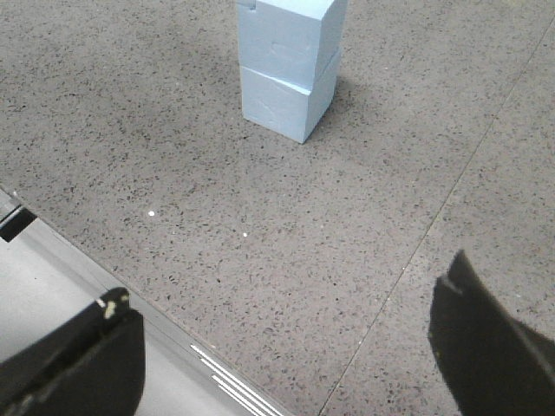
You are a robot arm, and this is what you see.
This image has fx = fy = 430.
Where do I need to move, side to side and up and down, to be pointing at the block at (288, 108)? Jog 0.6 cm right and 1.9 cm up.
